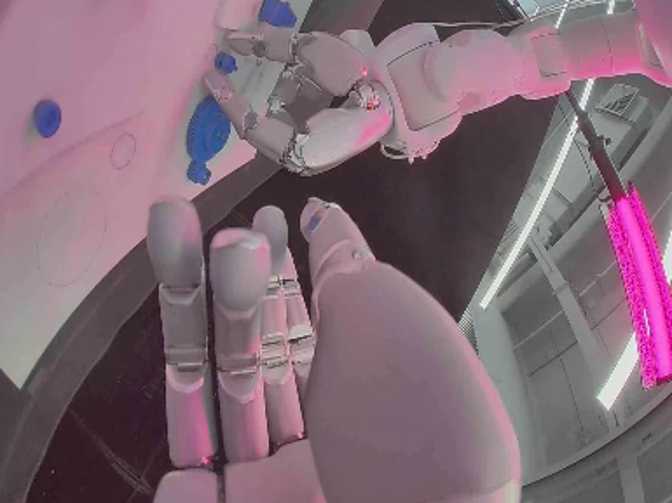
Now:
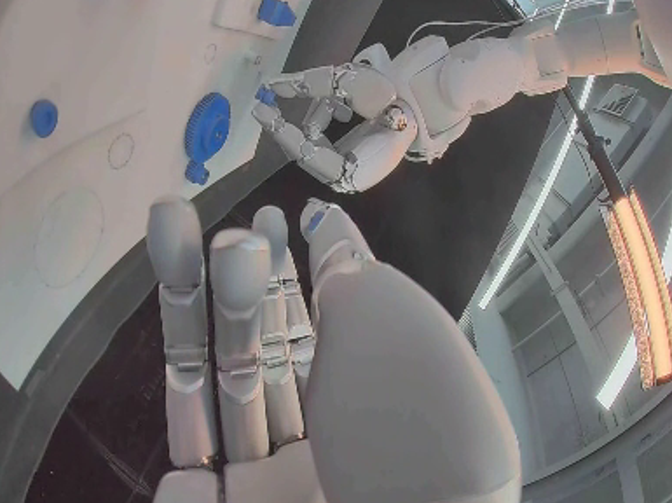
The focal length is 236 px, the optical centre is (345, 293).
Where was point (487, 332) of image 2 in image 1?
[488, 332]
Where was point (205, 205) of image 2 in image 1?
[206, 205]
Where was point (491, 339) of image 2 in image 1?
[491, 339]
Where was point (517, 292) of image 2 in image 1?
[518, 292]
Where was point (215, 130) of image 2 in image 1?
[217, 130]
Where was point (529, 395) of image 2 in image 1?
[530, 395]
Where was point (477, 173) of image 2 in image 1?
[477, 173]
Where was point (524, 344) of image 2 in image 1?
[525, 344]
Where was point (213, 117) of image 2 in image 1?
[215, 118]
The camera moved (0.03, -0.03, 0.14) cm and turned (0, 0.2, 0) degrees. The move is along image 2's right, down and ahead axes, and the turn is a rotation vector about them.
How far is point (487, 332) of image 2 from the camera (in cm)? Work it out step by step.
In image 1: (488, 332)
Lens distortion: too large to triangulate
Estimated depth: about 199.8 cm
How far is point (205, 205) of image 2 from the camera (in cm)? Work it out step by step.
In image 1: (206, 205)
Lens distortion: too large to triangulate
Estimated depth: about 30.1 cm
